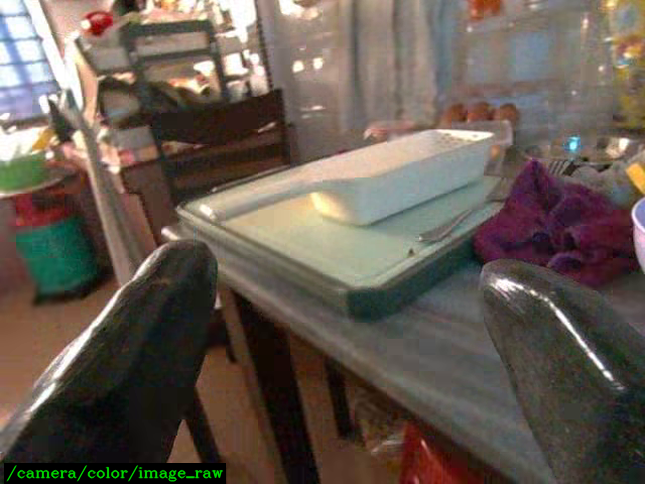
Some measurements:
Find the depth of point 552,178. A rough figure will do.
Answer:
About 13 in.
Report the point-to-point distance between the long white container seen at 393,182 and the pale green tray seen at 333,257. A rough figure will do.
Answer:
About 4 in apart.
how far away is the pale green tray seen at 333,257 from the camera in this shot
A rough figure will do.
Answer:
It's 13 in away.
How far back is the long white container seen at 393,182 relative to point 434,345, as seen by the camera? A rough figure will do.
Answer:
The long white container seen at 393,182 is 5 in farther back.
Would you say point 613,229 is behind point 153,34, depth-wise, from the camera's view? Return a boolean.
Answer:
false
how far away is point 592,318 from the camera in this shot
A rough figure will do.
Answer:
I'd say 3 in.
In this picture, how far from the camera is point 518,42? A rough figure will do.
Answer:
29 in or so.
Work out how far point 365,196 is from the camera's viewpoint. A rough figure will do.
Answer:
The depth is 15 in.
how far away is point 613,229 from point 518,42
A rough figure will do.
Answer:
It comes to 23 in.
